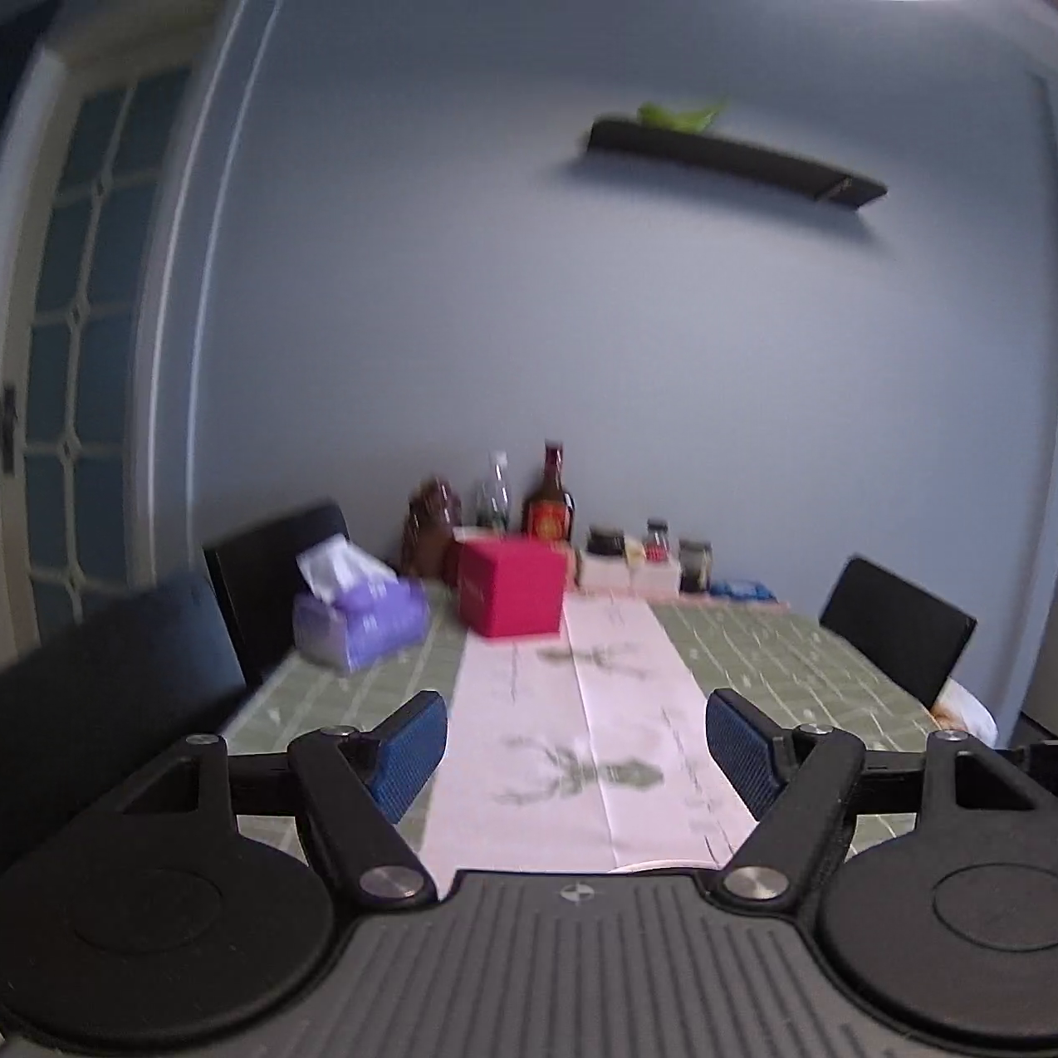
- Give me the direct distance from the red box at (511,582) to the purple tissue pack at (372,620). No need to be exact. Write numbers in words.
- twenty centimetres
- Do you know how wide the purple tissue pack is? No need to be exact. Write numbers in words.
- nine centimetres
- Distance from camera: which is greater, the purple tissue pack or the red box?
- the red box
